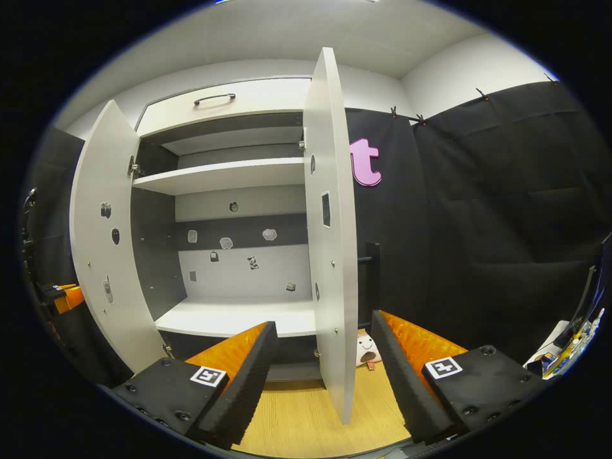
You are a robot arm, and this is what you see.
Measured point to point, the shoe cabinet at (229, 172) and the spot at (324, 97) are 0.30 m apart.
The camera's distance to the spot at (222, 324) comes out to 0.45 m.
The Euclidean distance from the spot at (408, 236) to the spot at (222, 324) measures 0.97 m.
The shoe cabinet at (229, 172) sits 0.43 m from the camera.
The spot at (236, 127) has a depth from the camera of 0.46 m.
The distance from the camera to the spot at (324, 97) is 0.20 m.
